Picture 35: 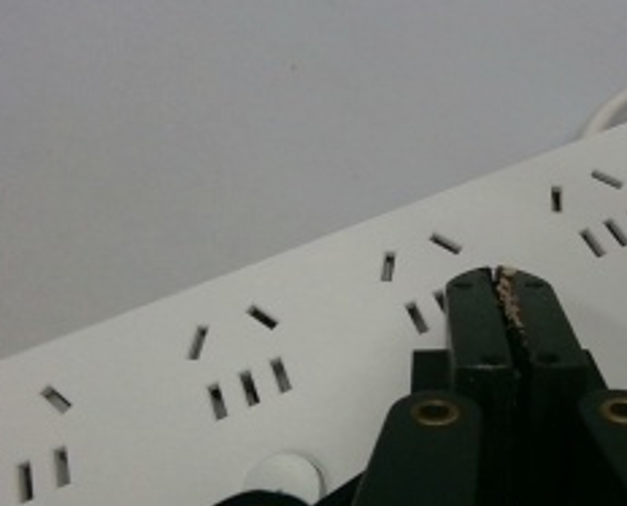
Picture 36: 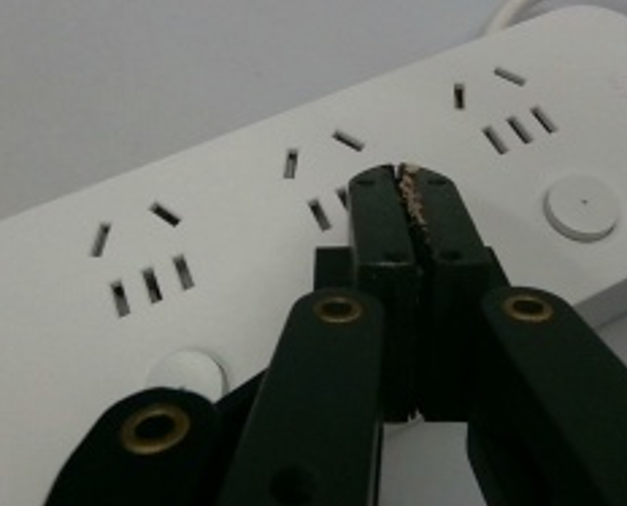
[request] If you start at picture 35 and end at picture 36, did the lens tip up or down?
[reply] down
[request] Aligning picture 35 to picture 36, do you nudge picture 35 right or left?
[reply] left
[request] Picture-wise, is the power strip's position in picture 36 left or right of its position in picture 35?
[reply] left
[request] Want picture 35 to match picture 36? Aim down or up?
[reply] down
